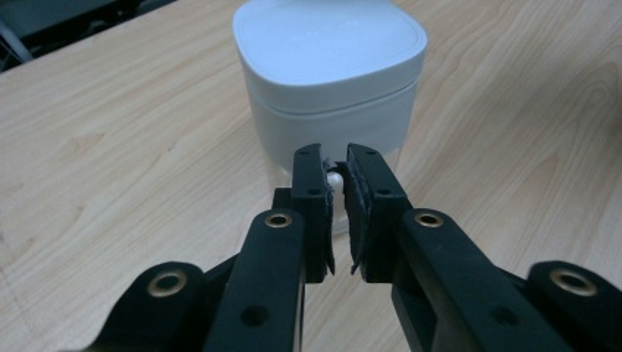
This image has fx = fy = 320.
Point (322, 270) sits 8.2 centimetres from the camera.
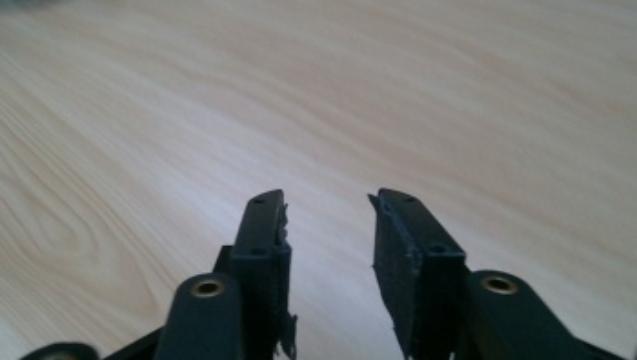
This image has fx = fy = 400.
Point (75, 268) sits 15.4 centimetres from the camera.
